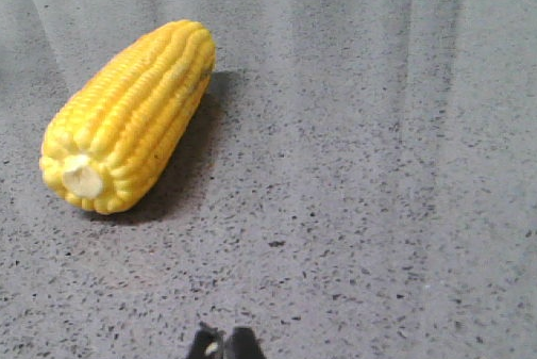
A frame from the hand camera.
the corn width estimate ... 4.9 centimetres
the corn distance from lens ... 20.3 centimetres
